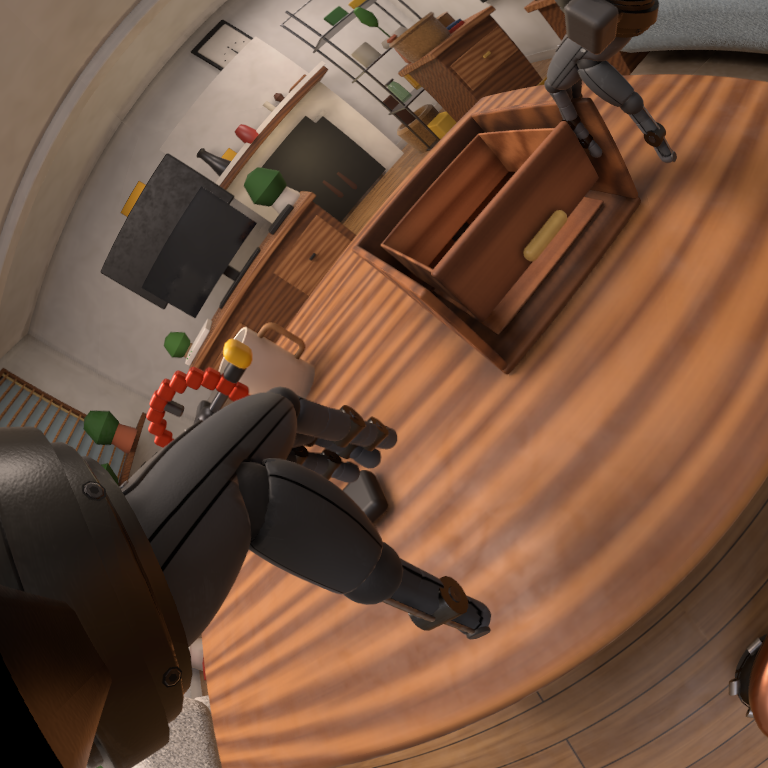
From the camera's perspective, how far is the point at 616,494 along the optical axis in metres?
0.190

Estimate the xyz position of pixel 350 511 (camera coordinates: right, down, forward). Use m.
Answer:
(-0.008, 0.030, 0.083)

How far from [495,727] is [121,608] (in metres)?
1.221

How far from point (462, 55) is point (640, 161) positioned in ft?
7.993

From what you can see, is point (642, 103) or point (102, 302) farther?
point (102, 302)

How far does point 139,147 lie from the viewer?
270.4cm

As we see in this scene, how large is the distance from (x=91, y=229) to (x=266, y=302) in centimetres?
276.0

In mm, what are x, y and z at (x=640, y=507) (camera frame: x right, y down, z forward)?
(156, 75, 174)

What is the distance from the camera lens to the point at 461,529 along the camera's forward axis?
0.265 m

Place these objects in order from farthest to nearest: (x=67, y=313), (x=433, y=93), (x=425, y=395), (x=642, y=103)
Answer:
(x=67, y=313), (x=433, y=93), (x=425, y=395), (x=642, y=103)

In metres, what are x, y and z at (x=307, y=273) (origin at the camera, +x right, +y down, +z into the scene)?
(-0.543, -0.784, 2.466)

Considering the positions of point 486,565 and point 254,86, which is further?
point 254,86

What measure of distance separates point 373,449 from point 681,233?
0.979 feet

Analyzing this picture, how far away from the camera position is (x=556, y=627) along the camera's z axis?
17.5 centimetres

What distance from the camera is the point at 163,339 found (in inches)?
154.02

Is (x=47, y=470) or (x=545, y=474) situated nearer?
(x=47, y=470)

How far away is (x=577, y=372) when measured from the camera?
0.249m

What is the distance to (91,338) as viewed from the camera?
351.0 centimetres

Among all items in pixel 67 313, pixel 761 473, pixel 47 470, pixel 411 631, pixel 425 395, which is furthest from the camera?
pixel 67 313

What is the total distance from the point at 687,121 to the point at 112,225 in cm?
462.4

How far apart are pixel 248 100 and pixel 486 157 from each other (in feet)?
12.644

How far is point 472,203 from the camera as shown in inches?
14.49

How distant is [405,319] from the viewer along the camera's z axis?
1.494 ft
